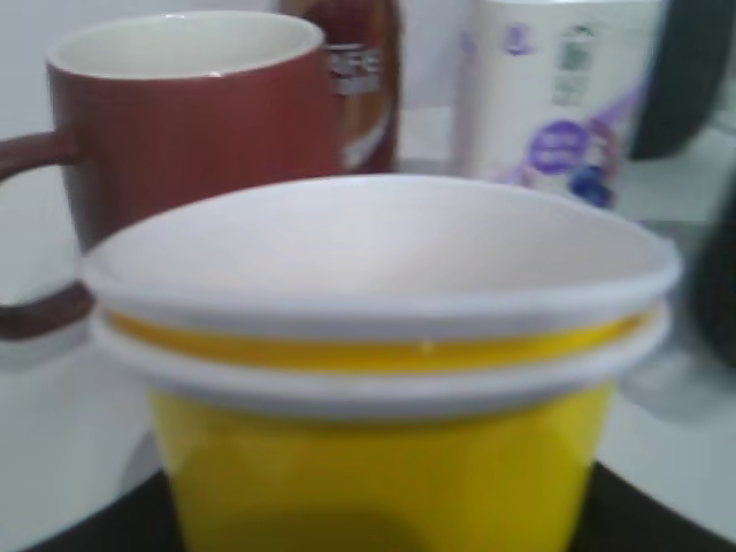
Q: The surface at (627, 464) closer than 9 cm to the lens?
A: no
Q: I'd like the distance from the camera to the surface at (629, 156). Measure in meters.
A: Roughly 0.291 m from the viewpoint.
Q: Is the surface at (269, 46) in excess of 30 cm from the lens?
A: no
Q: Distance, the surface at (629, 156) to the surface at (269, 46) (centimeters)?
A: Around 19.6 cm, point to point.
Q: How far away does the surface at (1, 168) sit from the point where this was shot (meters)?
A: Its depth is about 0.137 m.
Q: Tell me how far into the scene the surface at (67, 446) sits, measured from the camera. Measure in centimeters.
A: 14.6 cm or so.
